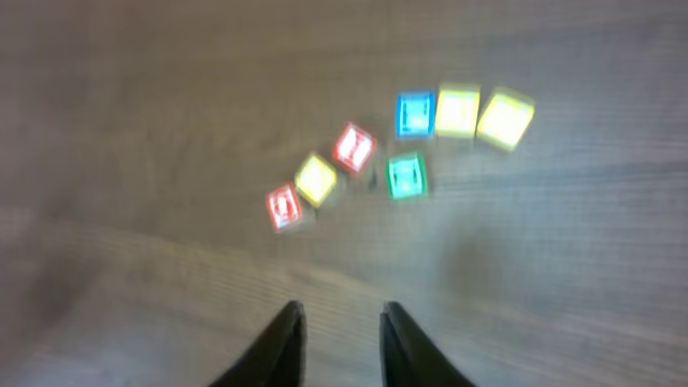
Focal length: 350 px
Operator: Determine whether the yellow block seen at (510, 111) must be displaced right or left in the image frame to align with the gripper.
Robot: Left
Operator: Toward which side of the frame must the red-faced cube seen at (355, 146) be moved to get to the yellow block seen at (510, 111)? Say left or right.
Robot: Right
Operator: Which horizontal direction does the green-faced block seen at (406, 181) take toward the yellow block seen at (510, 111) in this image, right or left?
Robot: Right
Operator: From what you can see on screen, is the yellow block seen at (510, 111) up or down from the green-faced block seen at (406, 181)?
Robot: Up
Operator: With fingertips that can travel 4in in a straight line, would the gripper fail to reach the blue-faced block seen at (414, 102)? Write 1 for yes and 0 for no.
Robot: 1
